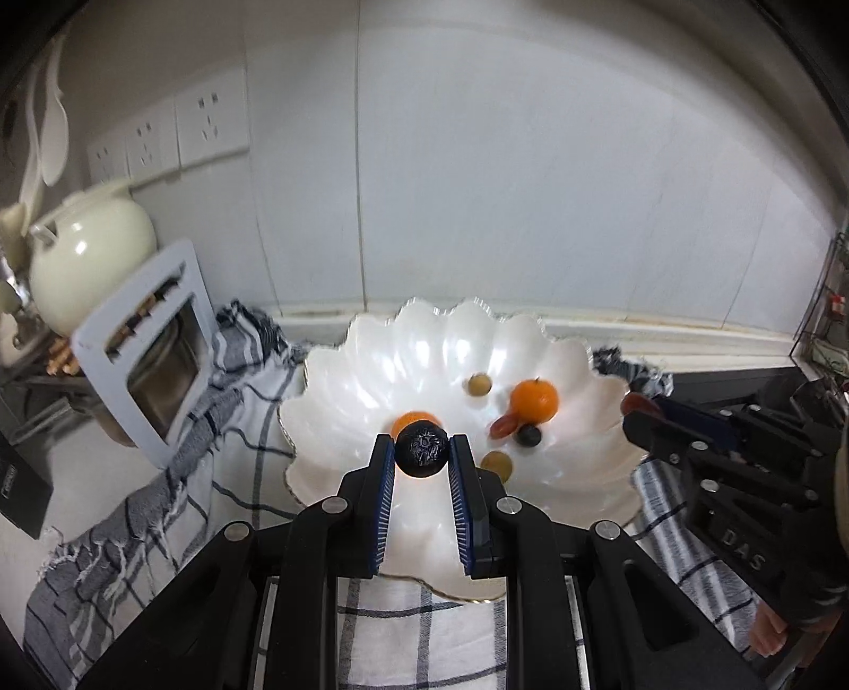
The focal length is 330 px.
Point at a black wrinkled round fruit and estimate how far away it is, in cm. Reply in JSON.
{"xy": [422, 450], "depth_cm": 11.6}
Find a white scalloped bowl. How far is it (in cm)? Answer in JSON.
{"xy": [372, 372], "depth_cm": 30.2}
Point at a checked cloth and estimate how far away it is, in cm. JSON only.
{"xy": [159, 504], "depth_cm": 19.3}
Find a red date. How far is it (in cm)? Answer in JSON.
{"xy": [503, 426], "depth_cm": 27.7}
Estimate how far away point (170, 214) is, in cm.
26.0
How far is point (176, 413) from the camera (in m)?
0.262
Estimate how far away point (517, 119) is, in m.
0.230
